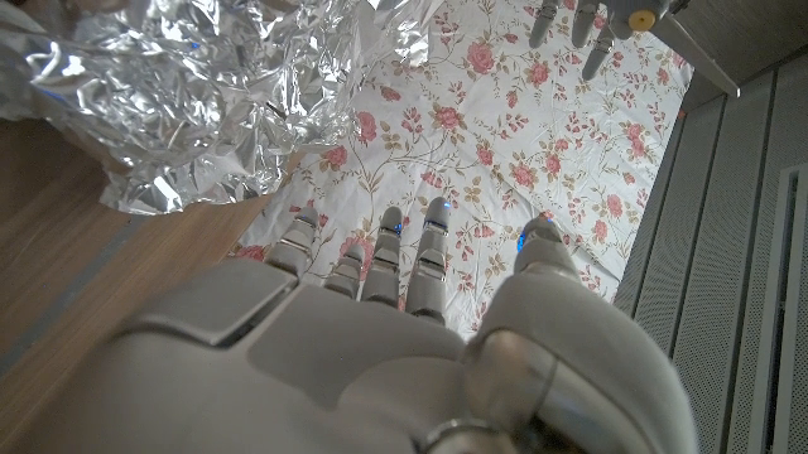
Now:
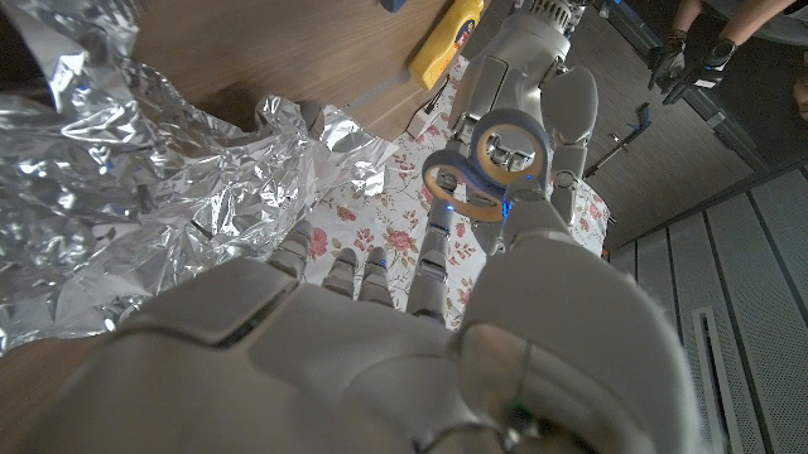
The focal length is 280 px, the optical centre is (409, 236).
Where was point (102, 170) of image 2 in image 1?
[217, 31]
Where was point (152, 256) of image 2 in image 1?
[244, 138]
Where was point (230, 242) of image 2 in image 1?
[299, 124]
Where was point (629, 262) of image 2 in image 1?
[710, 123]
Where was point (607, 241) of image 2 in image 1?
[688, 98]
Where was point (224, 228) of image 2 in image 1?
[293, 108]
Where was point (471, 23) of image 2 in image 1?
out of view
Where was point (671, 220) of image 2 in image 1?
[786, 58]
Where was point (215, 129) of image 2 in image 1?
out of view
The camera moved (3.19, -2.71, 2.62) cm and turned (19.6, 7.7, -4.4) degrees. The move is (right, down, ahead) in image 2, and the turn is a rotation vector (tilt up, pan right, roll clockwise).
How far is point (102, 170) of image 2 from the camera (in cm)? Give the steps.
Same point in image 1: (217, 31)
Lens distortion: small, but non-square pixels can throw off triangulation
Depth ~ 14.0 cm
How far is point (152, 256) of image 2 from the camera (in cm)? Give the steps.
Same point in image 1: (244, 138)
Lens distortion: small
With the camera's turn undone = (244, 138) rotated by (-19.6, -7.7, 4.4) degrees = (207, 220)
Parallax in x = 207 - 152 = 55 px
Pixels from centre = 207 - 409 = -202 px
Depth = (focal length * move right - pixels from centre * move ahead) / parallax = (280 * 3.19 - (-202) * 2.62) / 55 = (893.2 - (-529.24)) / 55 = 1422.44 / 55 = 25.9 cm
